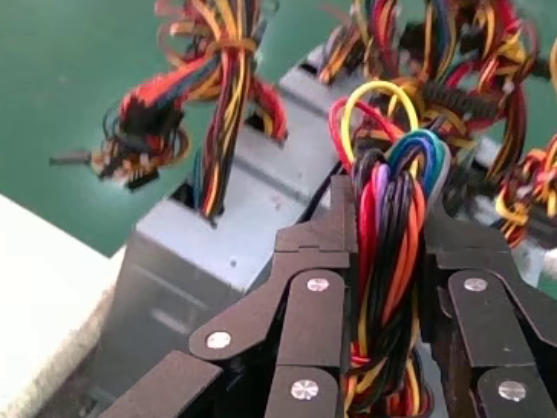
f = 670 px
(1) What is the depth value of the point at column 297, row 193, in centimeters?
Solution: Maybe 36.0 cm.
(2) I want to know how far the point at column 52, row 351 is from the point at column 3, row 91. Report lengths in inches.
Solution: The distance is about 57.2 in.
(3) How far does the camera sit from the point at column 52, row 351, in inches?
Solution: About 17.9 in from the camera.
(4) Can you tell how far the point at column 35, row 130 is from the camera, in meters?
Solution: About 1.672 m.
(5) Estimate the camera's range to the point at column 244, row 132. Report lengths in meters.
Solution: The point at column 244, row 132 sits about 0.381 m away.
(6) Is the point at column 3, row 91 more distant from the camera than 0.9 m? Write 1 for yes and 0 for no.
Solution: 1
